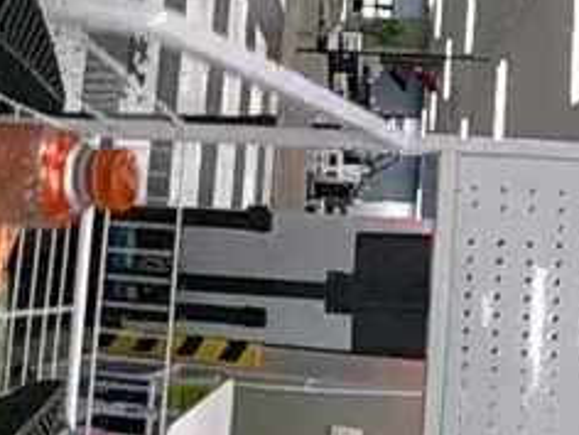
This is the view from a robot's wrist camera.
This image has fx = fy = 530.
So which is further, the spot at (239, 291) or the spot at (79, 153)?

spot at (239, 291)

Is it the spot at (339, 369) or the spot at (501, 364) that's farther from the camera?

spot at (339, 369)

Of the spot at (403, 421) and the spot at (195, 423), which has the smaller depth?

spot at (195, 423)

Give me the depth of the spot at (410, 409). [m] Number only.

2.03

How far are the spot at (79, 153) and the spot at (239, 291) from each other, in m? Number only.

1.14

